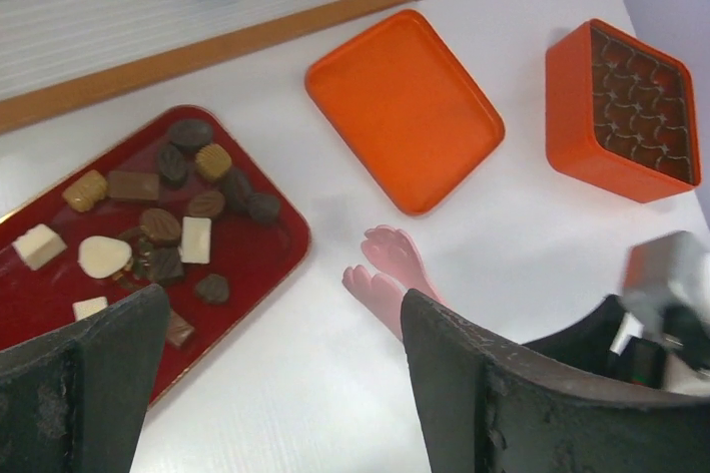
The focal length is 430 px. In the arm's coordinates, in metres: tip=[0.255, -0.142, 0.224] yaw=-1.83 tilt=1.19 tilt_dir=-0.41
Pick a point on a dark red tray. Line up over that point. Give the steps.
Dark red tray: pixel (5, 303)
Spot straight below the gripper: (199, 331)
Offset right in the image ≈ -0.135 m
Offset up in the image ≈ 0.015 m
Image right, in the arm's axes = (cos(yaw), sin(yaw)) = (cos(-1.83), sin(-1.83)) = (-0.256, -0.967)
Image up, in the arm's axes = (-sin(yaw), cos(yaw)) = (0.967, -0.256)
Move = offset right × image right + offset up × image up = -0.135 × (-0.256, -0.967) + 0.015 × (0.967, -0.256) = (0.049, 0.127) m
Target = tip + move = (0.255, -0.142) + (0.049, 0.127) = (0.304, -0.015) m
Length of the move = √(0.049² + 0.127²) = 0.136 m
Lined up before the move (within 0.02 m)? 0.136 ≥ 0.02, so no
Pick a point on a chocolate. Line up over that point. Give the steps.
Chocolate: pixel (211, 288)
Spot straight below the gripper: (199, 331)
Offset right in the image ≈ 0.006 m
Offset up in the image ≈ 0.033 m
Image right, in the arm's axes = (cos(yaw), sin(yaw)) = (cos(-1.83), sin(-1.83)) = (-0.256, -0.967)
Image up, in the arm's axes = (-sin(yaw), cos(yaw)) = (0.967, -0.256)
Move = offset right × image right + offset up × image up = 0.006 × (-0.256, -0.967) + 0.033 × (0.967, -0.256) = (0.030, -0.014) m
Target = tip + move = (0.255, -0.142) + (0.030, -0.014) = (0.285, -0.156) m
Length of the move = √(0.030² + (-0.014)²) = 0.033 m
Lined up before the move (within 0.02 m)? 0.033 ≥ 0.02, so no
